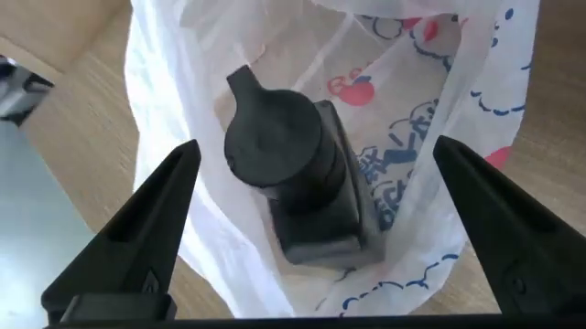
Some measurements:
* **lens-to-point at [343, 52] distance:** 24.7 cm.
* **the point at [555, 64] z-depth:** 18.9 cm.
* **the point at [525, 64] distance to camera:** 13.4 cm.
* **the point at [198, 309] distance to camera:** 19.8 cm.
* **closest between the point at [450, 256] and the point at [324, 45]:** The point at [450, 256].
